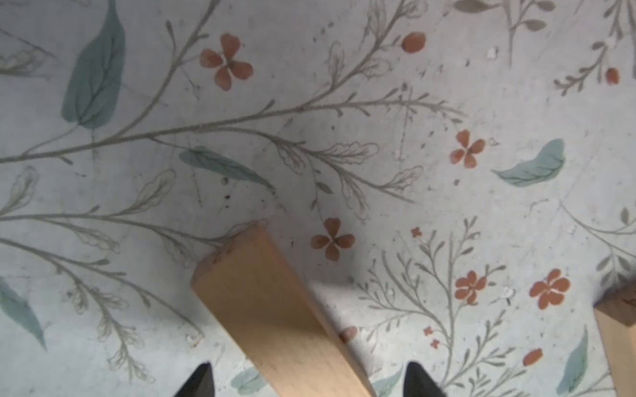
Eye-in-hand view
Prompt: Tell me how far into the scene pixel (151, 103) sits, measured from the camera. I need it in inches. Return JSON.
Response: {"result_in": 3.7}

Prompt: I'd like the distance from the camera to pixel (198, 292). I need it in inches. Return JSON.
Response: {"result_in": 3.7}

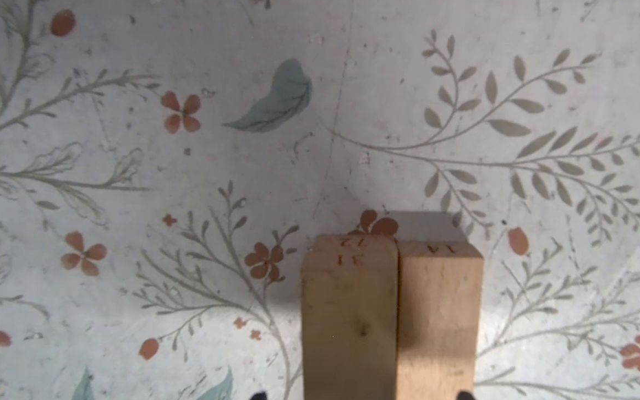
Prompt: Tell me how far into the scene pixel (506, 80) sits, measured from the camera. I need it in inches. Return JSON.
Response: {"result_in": 4.2}

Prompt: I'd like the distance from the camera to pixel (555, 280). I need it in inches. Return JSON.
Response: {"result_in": 4.6}

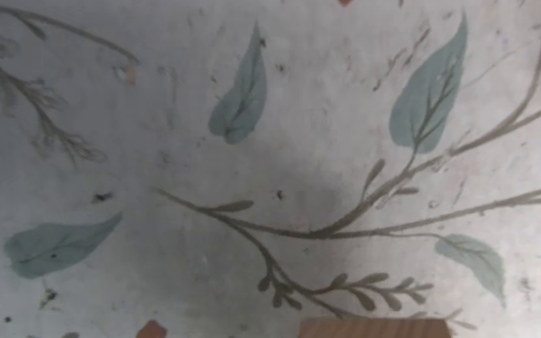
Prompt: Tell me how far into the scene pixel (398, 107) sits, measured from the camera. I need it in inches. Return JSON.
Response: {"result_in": 4.2}

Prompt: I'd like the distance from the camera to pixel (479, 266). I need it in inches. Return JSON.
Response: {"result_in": 4.2}

